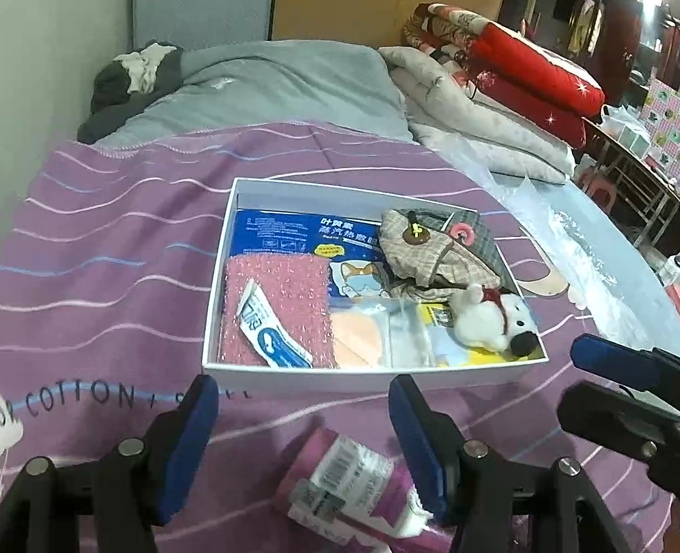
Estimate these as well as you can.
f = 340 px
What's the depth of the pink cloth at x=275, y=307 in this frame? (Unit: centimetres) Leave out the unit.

23.0

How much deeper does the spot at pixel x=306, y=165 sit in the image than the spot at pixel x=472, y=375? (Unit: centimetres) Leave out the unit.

13.4

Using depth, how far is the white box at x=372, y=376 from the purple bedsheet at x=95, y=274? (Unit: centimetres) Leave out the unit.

21.1

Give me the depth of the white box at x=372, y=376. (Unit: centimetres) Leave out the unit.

20.7

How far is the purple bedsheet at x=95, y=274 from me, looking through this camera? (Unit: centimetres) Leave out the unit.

20.4

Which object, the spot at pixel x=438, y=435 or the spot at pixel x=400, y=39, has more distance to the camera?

spot at pixel x=400, y=39

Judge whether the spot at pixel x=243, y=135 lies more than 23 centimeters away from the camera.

yes

